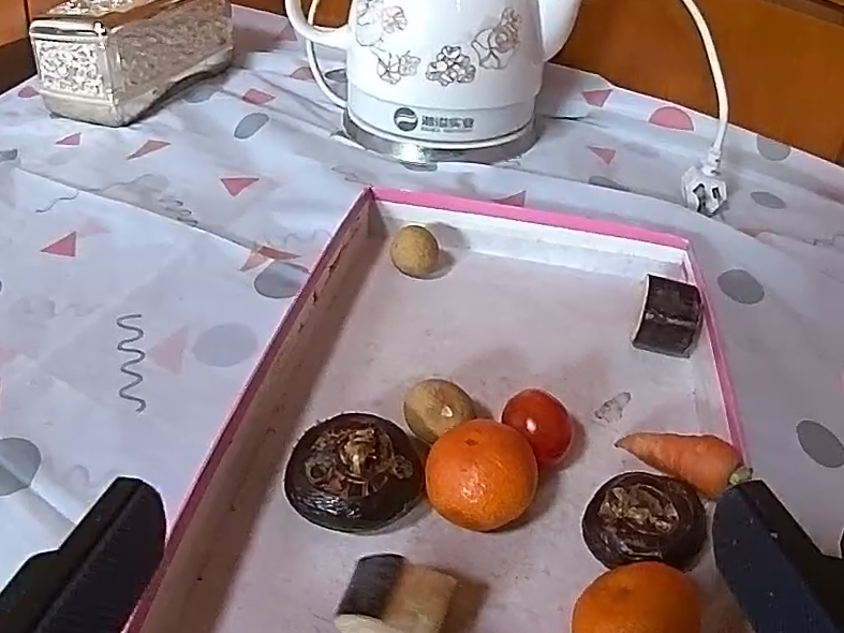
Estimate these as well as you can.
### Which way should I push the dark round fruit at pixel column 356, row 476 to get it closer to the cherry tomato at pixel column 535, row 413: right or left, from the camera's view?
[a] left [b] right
[b]

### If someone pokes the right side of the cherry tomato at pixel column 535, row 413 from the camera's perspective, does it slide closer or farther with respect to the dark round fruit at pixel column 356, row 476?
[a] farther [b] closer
[b]

